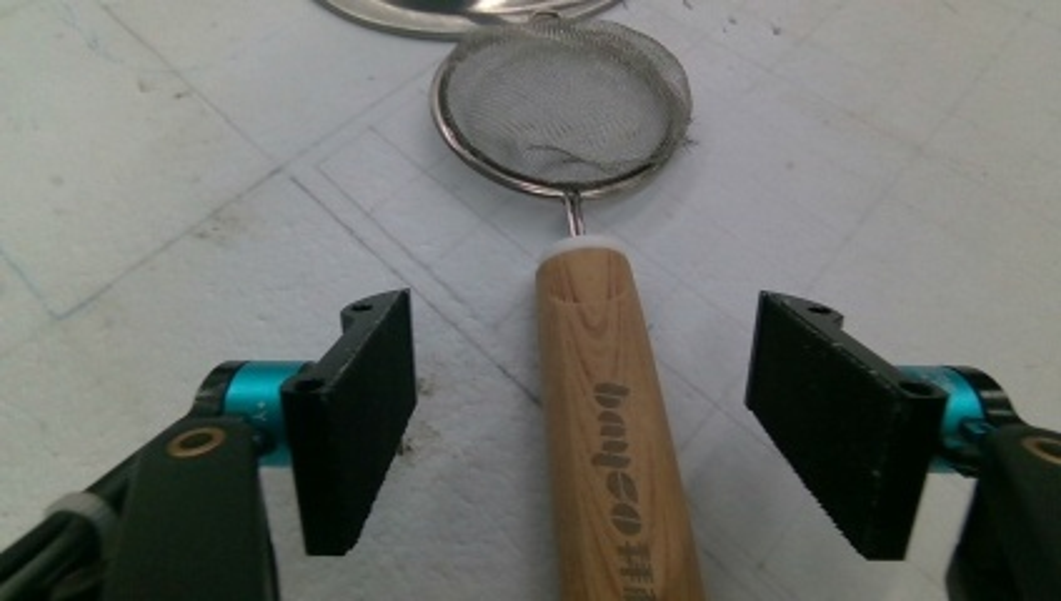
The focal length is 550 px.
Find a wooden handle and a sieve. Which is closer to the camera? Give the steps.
Wooden handle: at (621, 514), depth ~ 9.0 cm
Sieve: at (561, 106), depth ~ 16.1 cm
Depths: 9.0 < 16.1
Closer to the camera: wooden handle
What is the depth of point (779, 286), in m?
0.132
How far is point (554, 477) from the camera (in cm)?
9.9
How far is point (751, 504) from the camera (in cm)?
10.9
